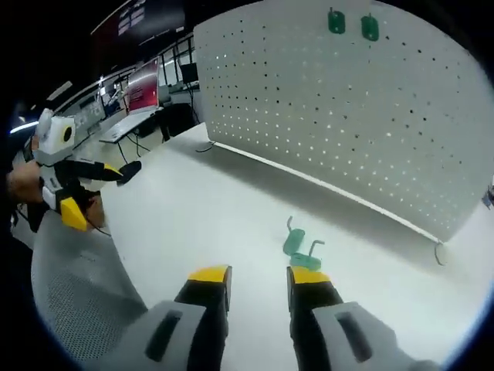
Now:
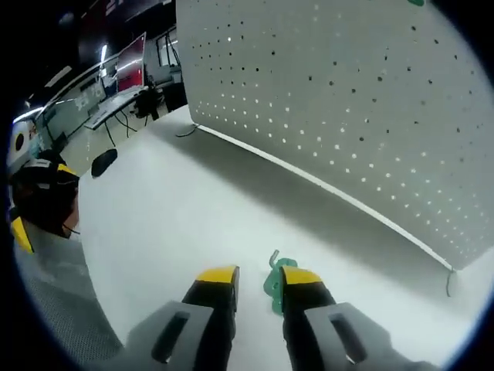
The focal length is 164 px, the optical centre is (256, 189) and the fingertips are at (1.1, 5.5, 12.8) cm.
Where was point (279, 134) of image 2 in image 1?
[284, 147]
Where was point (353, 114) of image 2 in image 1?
[346, 132]
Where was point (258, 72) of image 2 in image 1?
[266, 101]
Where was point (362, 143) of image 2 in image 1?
[353, 152]
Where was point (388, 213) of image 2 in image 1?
[379, 202]
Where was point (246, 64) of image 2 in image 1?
[257, 95]
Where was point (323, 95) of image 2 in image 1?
[319, 117]
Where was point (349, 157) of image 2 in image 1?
[344, 163]
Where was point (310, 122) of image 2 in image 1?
[309, 138]
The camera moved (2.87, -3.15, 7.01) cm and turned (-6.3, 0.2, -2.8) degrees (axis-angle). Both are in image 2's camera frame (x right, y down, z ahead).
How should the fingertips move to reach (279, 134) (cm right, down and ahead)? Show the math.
In image 1: (284, 147)
Lens distortion: small
With the camera's turn undone = (284, 147) rotated by (6.3, -0.2, 2.8) degrees = (287, 129)
Disparity in x = 287 − 279 = 8 px, too small to triangulate
Estimated depth ≈ 23.4 cm
Right of the camera ≈ 3.3 cm
Down from the camera ≈ -8.2 cm
Offset = (right, down, depth) − fingertips = (3.3, -8.2, 23.4) − (1.1, 5.5, 12.8) = (2.2, -13.7, 10.6) cm
Would closing now pinch that exact spot? no
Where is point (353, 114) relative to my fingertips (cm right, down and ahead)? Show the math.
In image 1: (346, 132)
Lens distortion: too large to triangulate
Estimated depth ≈ 14.2 cm
Right of the camera ≈ 10.6 cm
Down from the camera ≈ -8.3 cm
Offset = (right, down, depth) − fingertips = (10.6, -8.3, 14.2) − (1.1, 5.5, 12.8) = (9.5, -13.8, 1.4) cm
Would closing now pinch that exact spot? no
